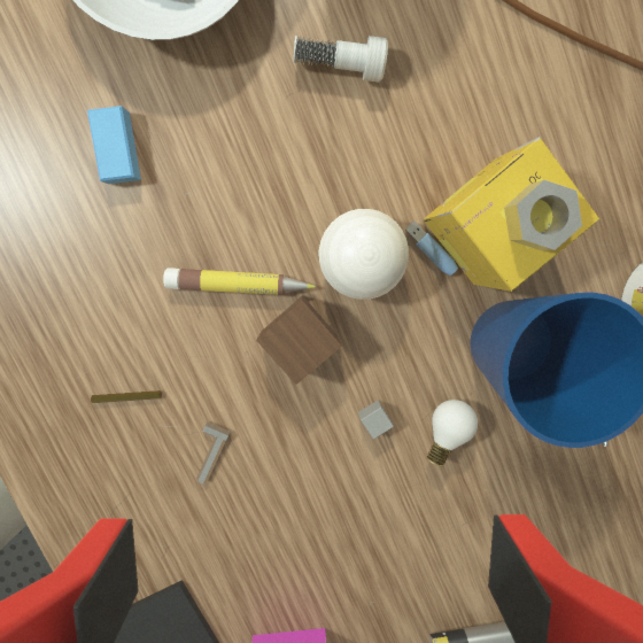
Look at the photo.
How far is the bulb at pixel x=451, y=430 from where the picture was taken?
Approx. 32.5 cm

What's the distance to the ball at pixel x=363, y=254 from the camera position?
Approx. 28.0 cm

hey which is further back, the hex key at pixel x=212, y=450 or the nut at pixel x=560, y=215
The hex key

